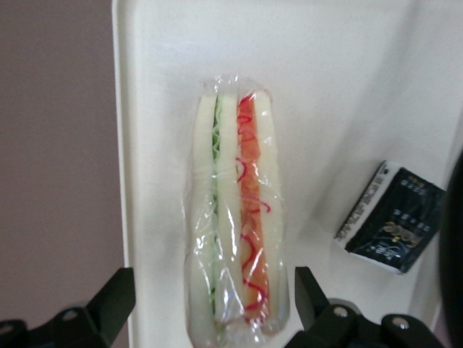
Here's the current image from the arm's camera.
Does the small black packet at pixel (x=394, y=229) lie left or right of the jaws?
Pretty sure it's right.

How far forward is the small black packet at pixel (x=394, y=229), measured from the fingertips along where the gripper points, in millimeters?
The small black packet at pixel (x=394, y=229) is 42 mm ahead.

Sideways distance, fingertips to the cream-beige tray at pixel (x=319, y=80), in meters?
Roughly 0.069 m right for the cream-beige tray at pixel (x=319, y=80).

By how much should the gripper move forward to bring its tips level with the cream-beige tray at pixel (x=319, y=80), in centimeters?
5.4 cm more.

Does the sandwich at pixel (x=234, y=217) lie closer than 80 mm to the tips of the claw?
Yes.

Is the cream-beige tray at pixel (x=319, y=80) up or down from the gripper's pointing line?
To aim directly at the cream-beige tray at pixel (x=319, y=80), the end effector must shift, in its own frame, up.

